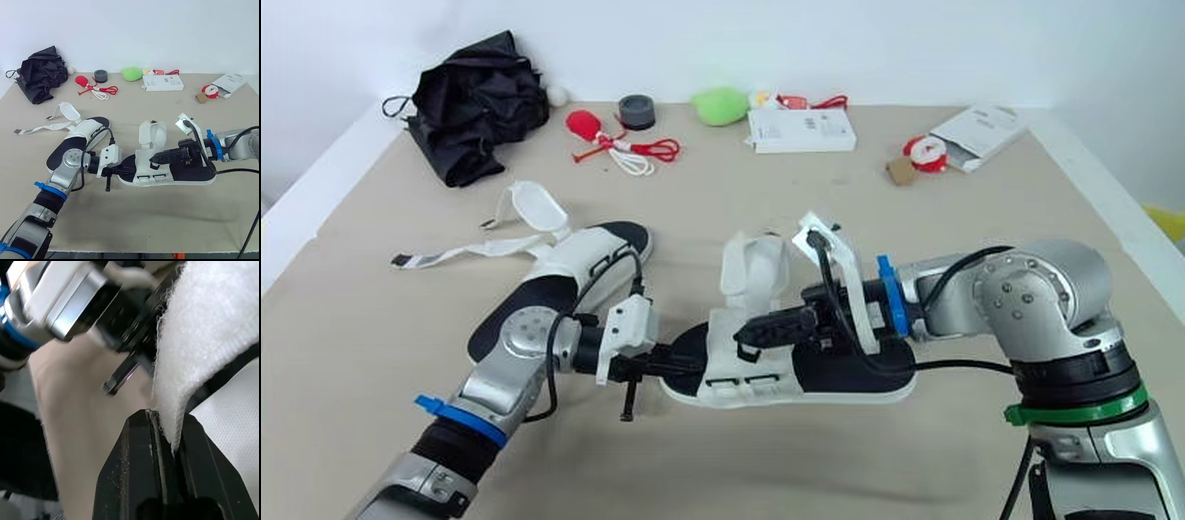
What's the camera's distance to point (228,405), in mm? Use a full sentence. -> Seen from the camera, point (228,405) lies at a depth of 179 mm.
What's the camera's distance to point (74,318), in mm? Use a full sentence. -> Seen from the camera, point (74,318) lies at a depth of 148 mm.
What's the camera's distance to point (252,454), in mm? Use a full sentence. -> Seen from the camera, point (252,454) lies at a depth of 159 mm.
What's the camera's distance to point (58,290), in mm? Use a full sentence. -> Seen from the camera, point (58,290) lies at a depth of 146 mm.
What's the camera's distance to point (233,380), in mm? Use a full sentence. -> Seen from the camera, point (233,380) lies at a depth of 182 mm.
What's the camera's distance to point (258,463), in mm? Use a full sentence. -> Seen from the camera, point (258,463) lies at a depth of 155 mm.
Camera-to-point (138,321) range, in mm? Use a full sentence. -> Along the camera's viewing axis, point (138,321) is 176 mm out.
